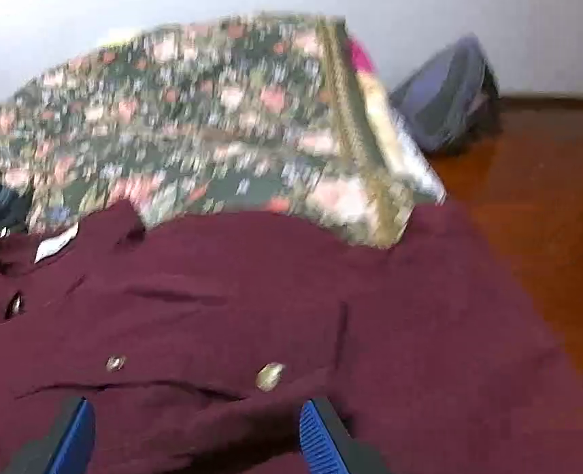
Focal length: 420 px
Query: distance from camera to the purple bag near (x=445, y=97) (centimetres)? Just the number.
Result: 131.2
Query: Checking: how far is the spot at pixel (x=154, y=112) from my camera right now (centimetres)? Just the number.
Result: 67.4
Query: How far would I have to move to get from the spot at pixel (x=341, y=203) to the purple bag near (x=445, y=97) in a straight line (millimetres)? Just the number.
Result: 1190
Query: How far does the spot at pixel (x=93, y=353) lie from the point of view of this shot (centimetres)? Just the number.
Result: 21.2
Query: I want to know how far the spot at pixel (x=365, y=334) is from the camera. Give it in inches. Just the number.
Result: 8.3
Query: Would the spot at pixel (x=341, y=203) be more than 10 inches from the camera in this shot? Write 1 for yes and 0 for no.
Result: 1
